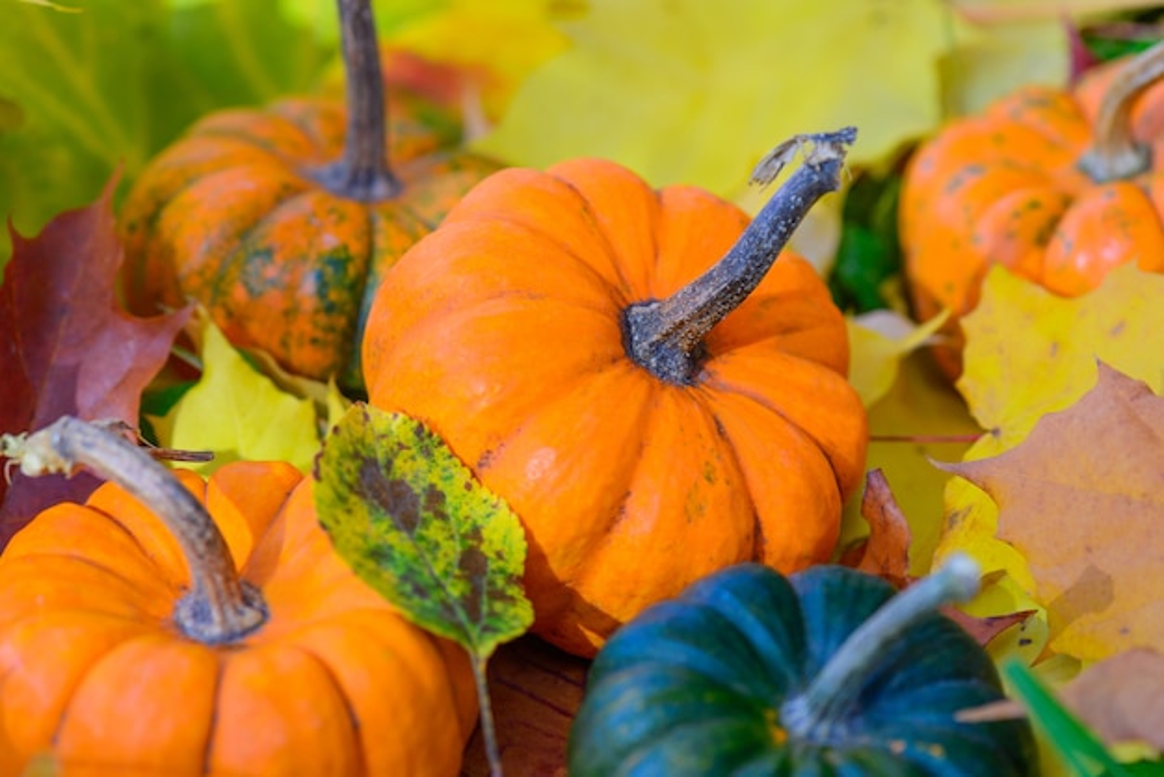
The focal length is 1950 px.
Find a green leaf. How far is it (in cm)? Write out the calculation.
Position in the image: (423, 528)
Endpoints: (337, 426), (515, 636)
Span in the image = √((515 − 337)² + (636 − 426)²) = 275 px
True span ≈ 4.5 cm
Distance from the camera = focal length × true span ÷ span in the image = 1950 × 4.5 ÷ 275 = 31.9 cm
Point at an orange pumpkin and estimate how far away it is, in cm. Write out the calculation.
Position in the image: (629, 380)
Endpoints: (421, 242), (837, 525)
Span in the image = √((837 − 421)² + (525 − 242)²) = 503 px
True span ≈ 8.9 cm
Distance from the camera = focal length × true span ÷ span in the image = 1950 × 8.9 ÷ 503 = 34.5 cm
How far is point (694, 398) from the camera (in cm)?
34.6
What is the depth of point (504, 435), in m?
0.33
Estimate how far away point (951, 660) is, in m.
0.31
